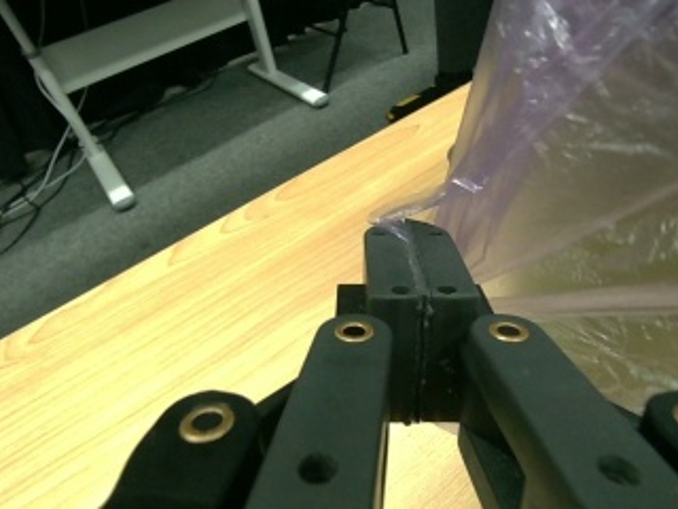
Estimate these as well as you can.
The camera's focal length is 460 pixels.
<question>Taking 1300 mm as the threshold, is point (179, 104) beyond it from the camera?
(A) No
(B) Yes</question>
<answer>(B) Yes</answer>
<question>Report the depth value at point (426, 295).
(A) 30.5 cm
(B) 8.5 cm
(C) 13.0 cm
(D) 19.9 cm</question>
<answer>(B) 8.5 cm</answer>
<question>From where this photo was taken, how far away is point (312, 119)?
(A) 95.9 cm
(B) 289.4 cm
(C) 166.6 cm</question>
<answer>(C) 166.6 cm</answer>
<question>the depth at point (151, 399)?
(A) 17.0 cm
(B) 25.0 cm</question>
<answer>(B) 25.0 cm</answer>
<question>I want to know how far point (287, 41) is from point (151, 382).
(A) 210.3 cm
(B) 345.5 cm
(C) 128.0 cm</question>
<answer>(A) 210.3 cm</answer>
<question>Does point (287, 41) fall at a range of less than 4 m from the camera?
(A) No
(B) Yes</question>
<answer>(B) Yes</answer>
